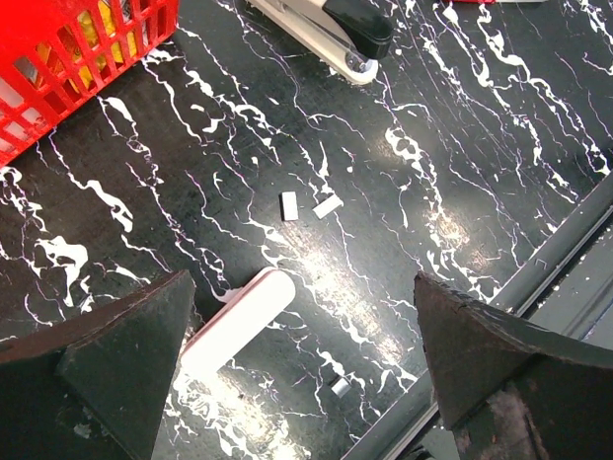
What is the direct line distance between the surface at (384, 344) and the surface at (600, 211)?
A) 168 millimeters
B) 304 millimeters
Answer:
B
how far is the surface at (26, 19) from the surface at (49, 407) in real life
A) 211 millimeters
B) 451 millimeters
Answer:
A
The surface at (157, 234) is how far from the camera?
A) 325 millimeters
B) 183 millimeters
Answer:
A
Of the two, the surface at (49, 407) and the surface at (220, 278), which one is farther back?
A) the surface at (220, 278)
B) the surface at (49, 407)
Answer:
A
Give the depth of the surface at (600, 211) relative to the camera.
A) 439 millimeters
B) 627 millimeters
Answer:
A
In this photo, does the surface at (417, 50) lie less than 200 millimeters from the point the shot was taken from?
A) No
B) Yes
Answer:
A
